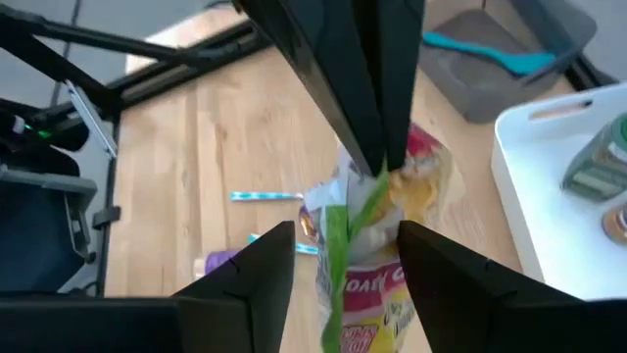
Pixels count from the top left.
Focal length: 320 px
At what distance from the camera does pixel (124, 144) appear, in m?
Roughly 0.615 m.
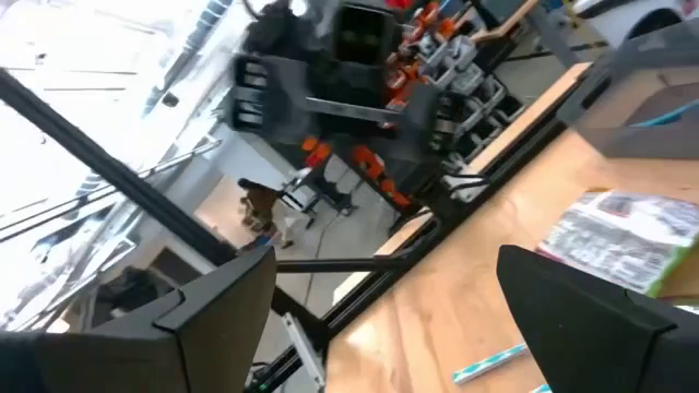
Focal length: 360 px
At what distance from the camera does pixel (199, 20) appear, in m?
Roughly 3.688 m.
